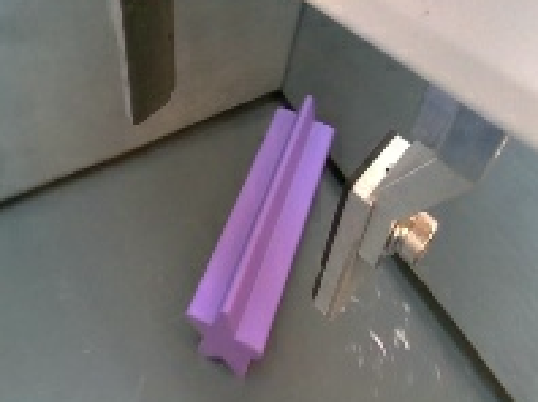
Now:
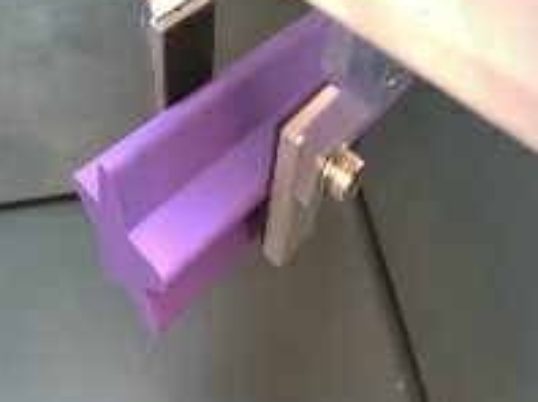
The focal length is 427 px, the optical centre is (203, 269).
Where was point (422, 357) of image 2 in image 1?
hidden
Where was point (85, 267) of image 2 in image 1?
[66, 253]
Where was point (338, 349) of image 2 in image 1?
[319, 245]
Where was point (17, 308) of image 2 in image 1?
[4, 313]
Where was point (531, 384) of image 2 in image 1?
[475, 205]
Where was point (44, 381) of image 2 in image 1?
[58, 369]
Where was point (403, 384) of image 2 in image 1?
hidden
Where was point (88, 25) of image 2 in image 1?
[24, 12]
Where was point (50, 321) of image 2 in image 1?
[45, 314]
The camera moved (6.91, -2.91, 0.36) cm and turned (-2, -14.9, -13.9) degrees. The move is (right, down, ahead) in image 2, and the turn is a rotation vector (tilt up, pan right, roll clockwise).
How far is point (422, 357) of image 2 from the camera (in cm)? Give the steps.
In image 1: hidden, so can't triangulate
Estimated depth ≈ 23.3 cm
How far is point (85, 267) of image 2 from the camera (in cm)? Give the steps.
In image 1: (66, 253)
Lens distortion: small
With the camera's turn undone = (66, 253) rotated by (2, 14.9, 13.9) degrees = (189, 221)
Parallax in x = 189 - 85 = 104 px
Pixels from centre = 189 - 203 = -14 px
Depth = (focal length × move right - pixels from centre × move ahead) / parallax = (427 × 6.91 - (-14) × 0.36) / 104 = (2950.57 - (-5.04)) / 104 = 2955.61 / 104 = 28.4 cm
